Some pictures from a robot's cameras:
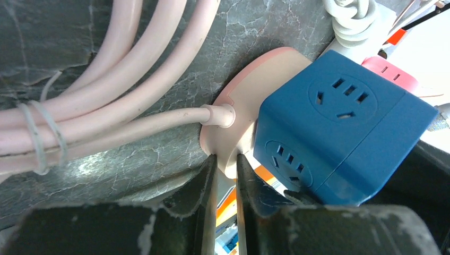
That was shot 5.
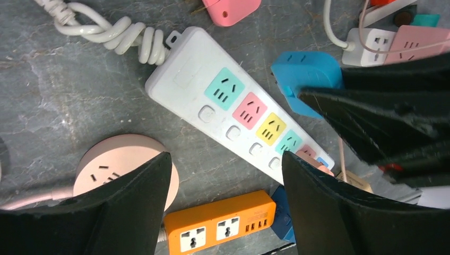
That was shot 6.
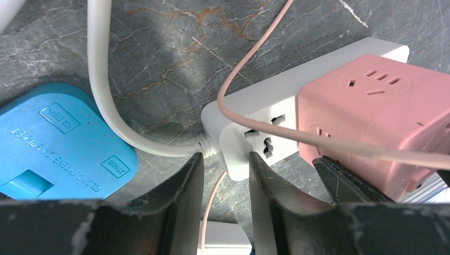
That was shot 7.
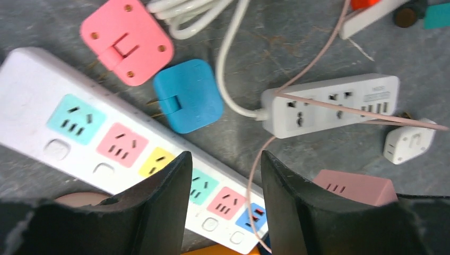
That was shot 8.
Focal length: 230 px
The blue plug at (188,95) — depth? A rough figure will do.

Approximately 9 in.

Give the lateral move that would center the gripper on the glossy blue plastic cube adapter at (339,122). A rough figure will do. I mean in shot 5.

I'd say 2 in to the right.

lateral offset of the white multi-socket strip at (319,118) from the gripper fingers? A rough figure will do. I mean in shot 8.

4 in to the right, roughly.

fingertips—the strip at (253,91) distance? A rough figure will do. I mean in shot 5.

Looks like 2 in.

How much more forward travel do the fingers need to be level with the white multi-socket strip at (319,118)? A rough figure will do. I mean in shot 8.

3 in or so.

